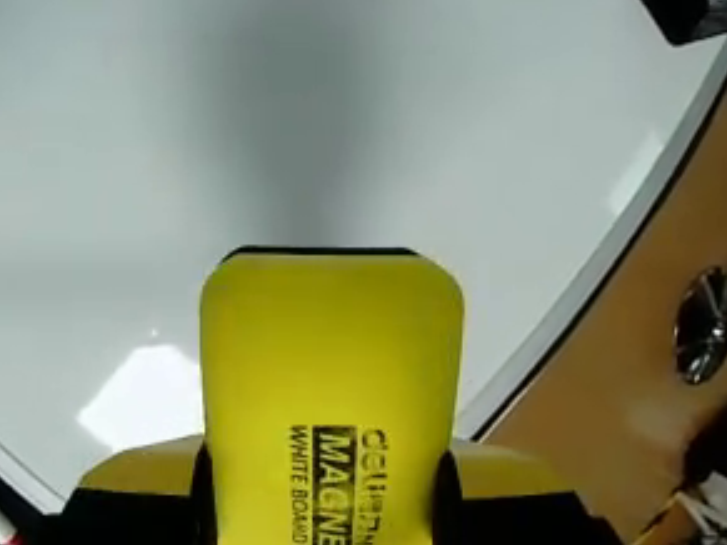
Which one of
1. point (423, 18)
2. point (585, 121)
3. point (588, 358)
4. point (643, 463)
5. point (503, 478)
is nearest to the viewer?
point (503, 478)

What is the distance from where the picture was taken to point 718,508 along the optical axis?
4.662 feet

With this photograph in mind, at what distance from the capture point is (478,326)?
287mm

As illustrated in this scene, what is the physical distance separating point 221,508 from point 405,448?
3.6 centimetres

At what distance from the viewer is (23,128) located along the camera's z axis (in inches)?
8.14

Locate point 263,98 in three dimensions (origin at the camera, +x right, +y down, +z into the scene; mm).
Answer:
(-47, -82, 238)

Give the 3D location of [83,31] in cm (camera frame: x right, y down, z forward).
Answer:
(-13.4, -11.4, 20.8)

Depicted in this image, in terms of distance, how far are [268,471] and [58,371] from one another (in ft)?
0.633

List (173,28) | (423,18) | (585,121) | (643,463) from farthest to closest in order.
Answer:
(643,463) → (585,121) → (423,18) → (173,28)

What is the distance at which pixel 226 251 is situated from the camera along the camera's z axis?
24.3 centimetres

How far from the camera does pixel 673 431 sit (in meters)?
1.471

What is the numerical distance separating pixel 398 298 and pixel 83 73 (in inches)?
8.24

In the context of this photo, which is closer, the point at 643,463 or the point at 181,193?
the point at 181,193

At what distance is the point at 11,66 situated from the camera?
0.655 feet

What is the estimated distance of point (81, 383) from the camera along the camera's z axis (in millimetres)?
231

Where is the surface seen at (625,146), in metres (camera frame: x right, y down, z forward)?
(0.170, -0.077, 0.303)

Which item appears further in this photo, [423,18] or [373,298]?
[423,18]

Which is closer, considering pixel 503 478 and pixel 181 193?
pixel 503 478

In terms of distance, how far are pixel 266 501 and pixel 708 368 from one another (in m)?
1.811

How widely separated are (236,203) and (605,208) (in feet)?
0.724

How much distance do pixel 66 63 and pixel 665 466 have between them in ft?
6.224

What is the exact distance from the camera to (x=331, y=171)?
0.252 meters

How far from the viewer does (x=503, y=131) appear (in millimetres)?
276
